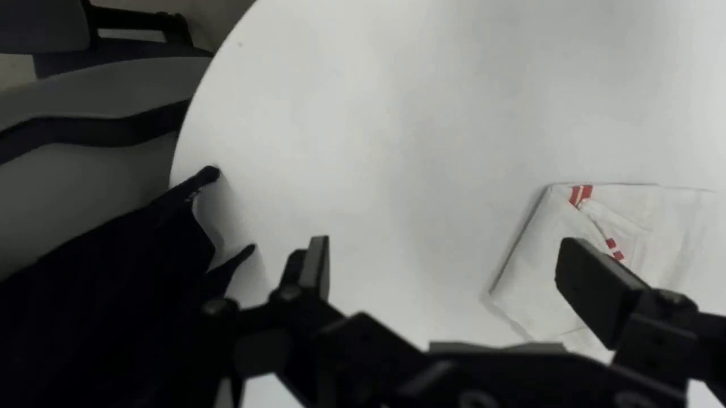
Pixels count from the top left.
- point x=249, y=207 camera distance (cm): 54.6
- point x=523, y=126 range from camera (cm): 45.7
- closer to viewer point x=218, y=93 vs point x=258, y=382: point x=218, y=93
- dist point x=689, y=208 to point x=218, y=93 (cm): 55.0
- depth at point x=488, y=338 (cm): 56.1
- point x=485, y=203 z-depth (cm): 49.5
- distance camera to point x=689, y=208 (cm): 45.4
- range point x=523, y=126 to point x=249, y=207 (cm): 34.9
